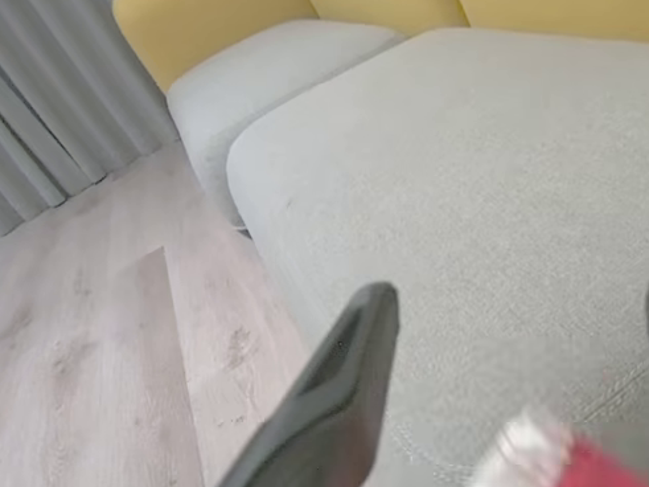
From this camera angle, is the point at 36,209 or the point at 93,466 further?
the point at 36,209

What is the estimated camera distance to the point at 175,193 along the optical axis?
253.0 cm

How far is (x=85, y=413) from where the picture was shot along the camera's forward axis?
57.93 inches

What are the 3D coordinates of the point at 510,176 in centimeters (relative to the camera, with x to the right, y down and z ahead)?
(17.1, -6.4, 58.8)

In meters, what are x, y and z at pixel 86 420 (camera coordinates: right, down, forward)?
(-0.451, 0.348, 1.442)

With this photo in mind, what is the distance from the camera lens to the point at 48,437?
1471 millimetres

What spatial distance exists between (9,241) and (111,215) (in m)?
0.641

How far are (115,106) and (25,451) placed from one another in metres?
2.063

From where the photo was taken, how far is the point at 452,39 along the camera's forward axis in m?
1.163

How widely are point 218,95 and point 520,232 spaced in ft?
4.337

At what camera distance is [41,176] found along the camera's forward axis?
10.642 feet

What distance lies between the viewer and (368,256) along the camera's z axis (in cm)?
62.9

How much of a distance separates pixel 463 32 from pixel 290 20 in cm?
135.2

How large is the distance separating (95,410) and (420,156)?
100.4cm

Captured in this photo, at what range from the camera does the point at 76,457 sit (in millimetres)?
1349

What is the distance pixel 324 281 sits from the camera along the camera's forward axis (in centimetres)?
66.4

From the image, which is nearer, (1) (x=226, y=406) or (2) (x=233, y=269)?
(1) (x=226, y=406)

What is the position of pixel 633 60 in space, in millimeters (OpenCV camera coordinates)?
(357, -220, 703)

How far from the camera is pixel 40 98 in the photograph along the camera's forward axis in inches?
124.45

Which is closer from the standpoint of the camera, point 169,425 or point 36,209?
point 169,425

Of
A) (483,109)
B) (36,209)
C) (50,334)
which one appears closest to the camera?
(483,109)

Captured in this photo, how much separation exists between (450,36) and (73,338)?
1.228 meters

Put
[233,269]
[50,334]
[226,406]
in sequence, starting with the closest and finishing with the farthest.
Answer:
[226,406] → [233,269] → [50,334]
